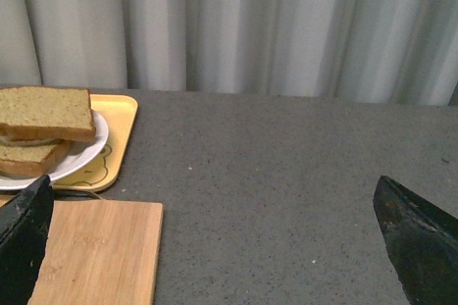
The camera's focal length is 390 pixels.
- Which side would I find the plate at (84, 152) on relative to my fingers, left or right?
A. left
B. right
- A.
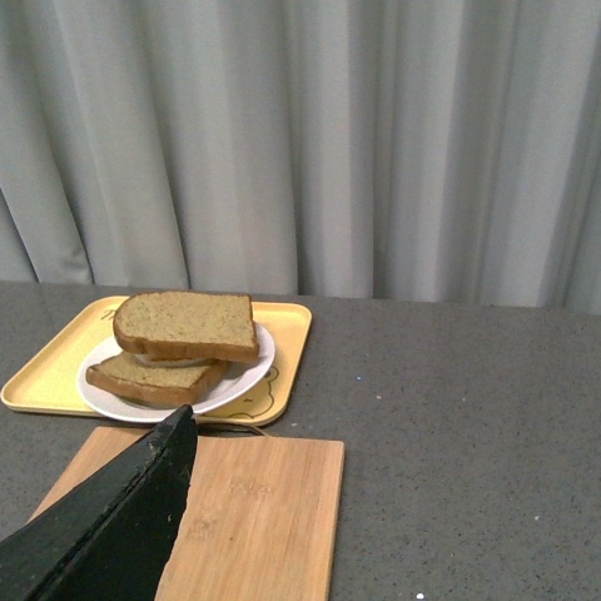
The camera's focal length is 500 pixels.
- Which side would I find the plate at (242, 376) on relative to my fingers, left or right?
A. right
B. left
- B.
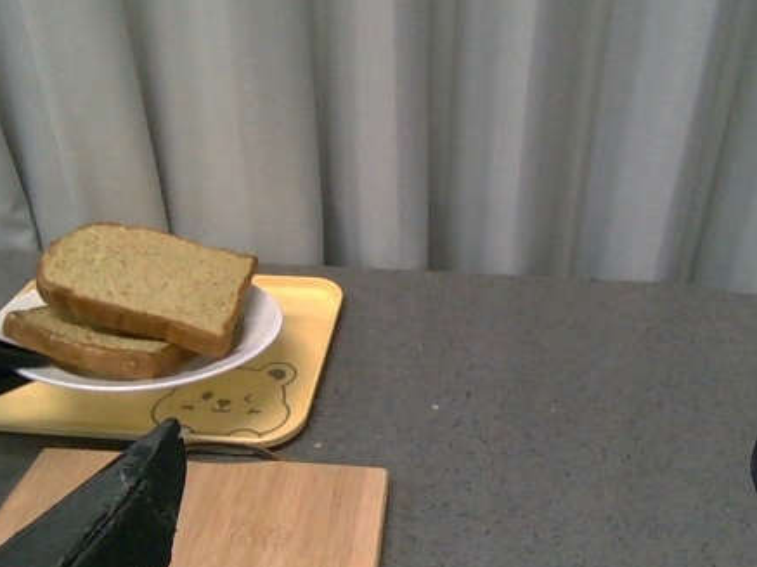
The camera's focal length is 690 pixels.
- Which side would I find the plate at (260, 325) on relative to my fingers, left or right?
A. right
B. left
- B.
